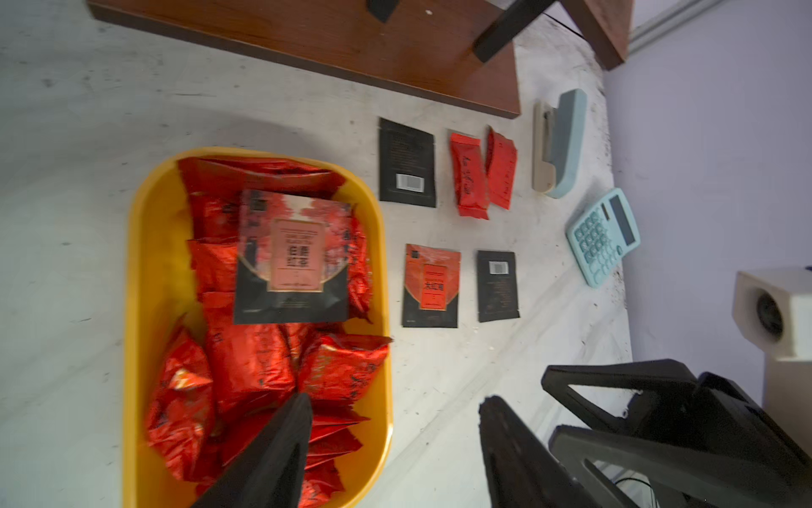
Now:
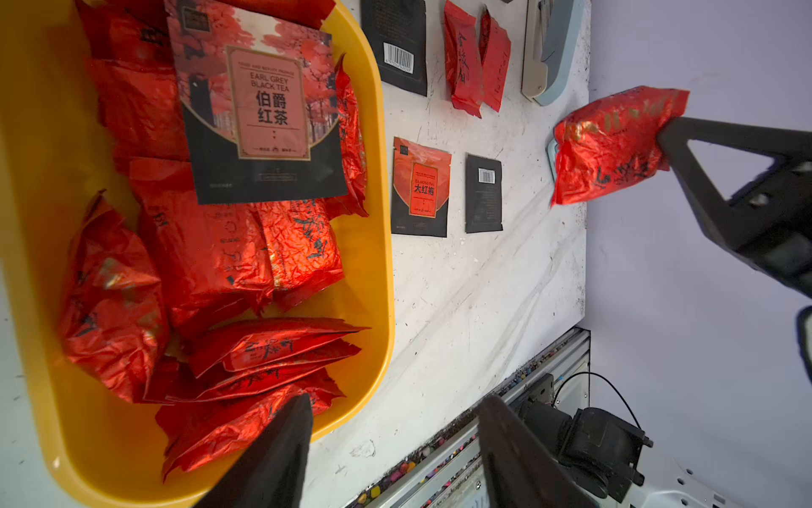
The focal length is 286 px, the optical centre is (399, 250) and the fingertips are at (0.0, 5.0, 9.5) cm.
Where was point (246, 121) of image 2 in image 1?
[278, 266]
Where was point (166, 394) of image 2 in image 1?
[205, 474]
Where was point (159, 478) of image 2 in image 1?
out of view
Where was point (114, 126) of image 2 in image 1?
[199, 274]
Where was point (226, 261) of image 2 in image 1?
[259, 367]
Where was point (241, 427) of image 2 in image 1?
out of view
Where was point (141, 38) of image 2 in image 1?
[222, 211]
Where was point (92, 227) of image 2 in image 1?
[172, 349]
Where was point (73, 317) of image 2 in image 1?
[154, 413]
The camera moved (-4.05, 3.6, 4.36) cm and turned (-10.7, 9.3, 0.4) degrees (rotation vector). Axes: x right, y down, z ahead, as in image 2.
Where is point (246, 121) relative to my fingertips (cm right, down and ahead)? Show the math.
In image 1: (278, 266)
Lens distortion: small, but non-square pixels can throw off triangulation
Depth ≈ 14.7 cm
Right of the camera ≈ -7.9 cm
Down from the camera ≈ -6.2 cm
From the fingertips = (right, down, depth) - fingertips = (-7.9, -6.2, 14.7) - (0.0, 5.0, 9.5) = (-7.9, -11.2, 5.2) cm
Between the fingers? no
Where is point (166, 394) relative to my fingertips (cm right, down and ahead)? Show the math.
In image 1: (205, 474)
Lens distortion: small, but non-square pixels can throw off triangulation
Depth ≈ 13.2 cm
Right of the camera ≈ -10.8 cm
Down from the camera ≈ 6.2 cm
From the fingertips = (right, down, depth) - fingertips = (-10.8, 6.2, 13.2) - (0.0, 5.0, 9.5) = (-10.8, 1.2, 3.7) cm
Between the fingers? no
